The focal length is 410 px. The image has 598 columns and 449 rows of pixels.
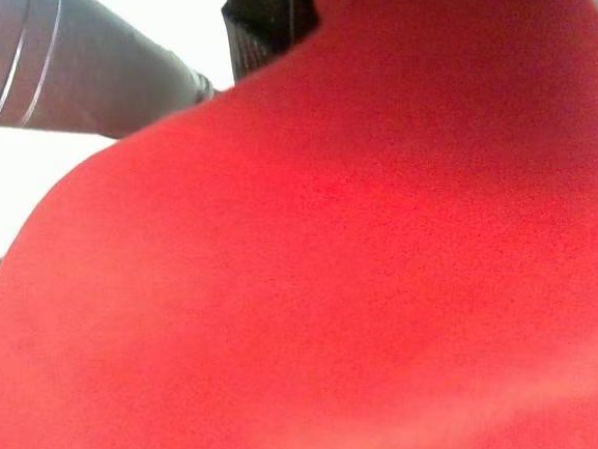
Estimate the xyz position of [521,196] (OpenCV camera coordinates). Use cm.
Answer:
(4.2, -0.5, 7.7)

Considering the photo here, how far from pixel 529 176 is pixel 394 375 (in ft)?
0.152

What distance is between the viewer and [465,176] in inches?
3.18

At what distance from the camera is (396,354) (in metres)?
0.069

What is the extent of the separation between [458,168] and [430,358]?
0.038 m

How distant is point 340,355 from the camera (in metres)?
0.071

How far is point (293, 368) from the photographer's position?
72mm

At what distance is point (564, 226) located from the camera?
7.3 cm

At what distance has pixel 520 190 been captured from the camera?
77mm

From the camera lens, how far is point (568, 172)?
77 millimetres

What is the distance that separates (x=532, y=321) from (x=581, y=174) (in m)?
0.032

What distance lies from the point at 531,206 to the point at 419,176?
0.021 metres

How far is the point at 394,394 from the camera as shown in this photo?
0.067m

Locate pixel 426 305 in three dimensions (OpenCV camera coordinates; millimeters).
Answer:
(22, 14, 71)

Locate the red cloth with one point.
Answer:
(334,288)
